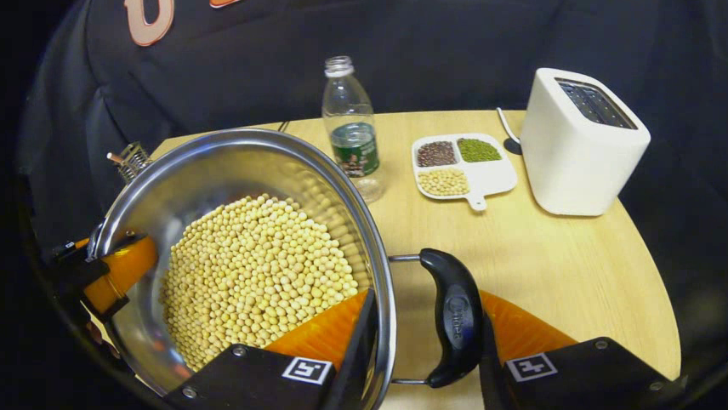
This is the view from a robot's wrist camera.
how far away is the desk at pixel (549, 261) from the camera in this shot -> 0.26m.
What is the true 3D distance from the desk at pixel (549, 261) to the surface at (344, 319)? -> 0.27m.
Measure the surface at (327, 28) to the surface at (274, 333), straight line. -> 0.60m.
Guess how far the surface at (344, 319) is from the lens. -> 0.11m.
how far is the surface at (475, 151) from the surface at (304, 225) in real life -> 0.32m.
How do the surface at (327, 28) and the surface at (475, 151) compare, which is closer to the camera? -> The surface at (475, 151).
